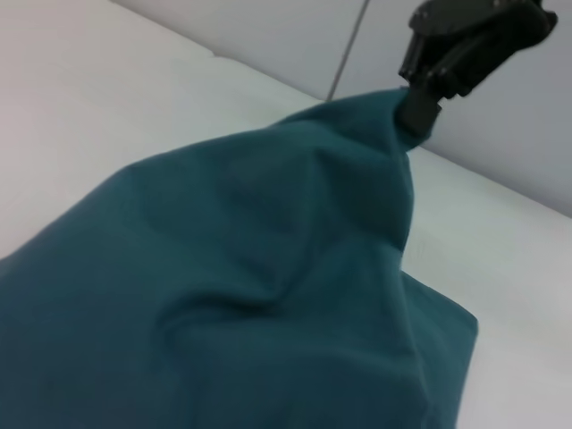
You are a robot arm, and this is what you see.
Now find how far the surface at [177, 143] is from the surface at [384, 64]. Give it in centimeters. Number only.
32.5
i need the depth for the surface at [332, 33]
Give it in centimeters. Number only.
71.3
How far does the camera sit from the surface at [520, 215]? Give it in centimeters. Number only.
60.0
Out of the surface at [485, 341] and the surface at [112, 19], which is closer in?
surface at [485, 341]
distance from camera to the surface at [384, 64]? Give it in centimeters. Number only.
69.3
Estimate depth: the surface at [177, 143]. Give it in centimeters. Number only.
49.6
